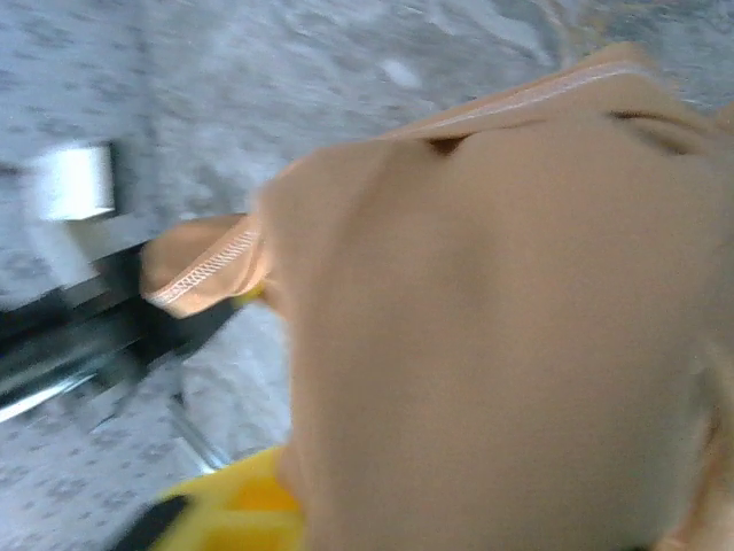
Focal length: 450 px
1. Please tell me whether the surface at [403, 107] or the surface at [61, 452] is farther from the camera.
surface at [61, 452]
2. Camera-to-surface at [397, 447] range? (Unit: mm) Number only.
69
3. Find which of the surface at [76, 169] and the surface at [500, 494] lies farther from the camera.
surface at [76, 169]
4. Estimate the distance that separates the surface at [403, 107] and the surface at [216, 160]. (Unit: mm) Number only.
272
5. Is the surface at [216, 160] nearer than 300 mm to the camera or not? True or false?
False.
6. what depth is the surface at [444, 309] at
(Unit: mm) Number only.
84
7. Q: distance between the surface at [444, 309] and the surface at [76, 169]? (Unit: mm) Number only.
221
8. Please give distance of the surface at [500, 494] from the surface at [397, 447]. (Unit: mm) Number only.
16
